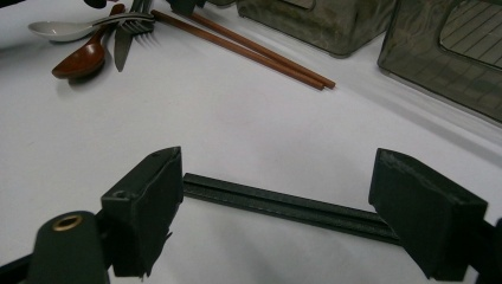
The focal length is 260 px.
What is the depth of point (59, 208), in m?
0.15
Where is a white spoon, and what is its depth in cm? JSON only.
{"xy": [58, 28], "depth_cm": 30.1}
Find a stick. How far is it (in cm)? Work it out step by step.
Position in the image: (284, 208)
Endpoints: (289, 219), (295, 197)
Span in pixels = √((295 - 289)² + (219 - 197)²) = 23 px
Physical span ≈ 1.2 cm
Distance from the camera = focal length · physical span / span in pixels = 260 · 1.2 / 23 = 13.6 cm
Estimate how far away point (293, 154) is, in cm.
16.0
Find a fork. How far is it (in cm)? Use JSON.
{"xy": [139, 23], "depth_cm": 30.0}
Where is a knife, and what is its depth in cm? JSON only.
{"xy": [121, 50], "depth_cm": 27.3}
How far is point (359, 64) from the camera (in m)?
0.21
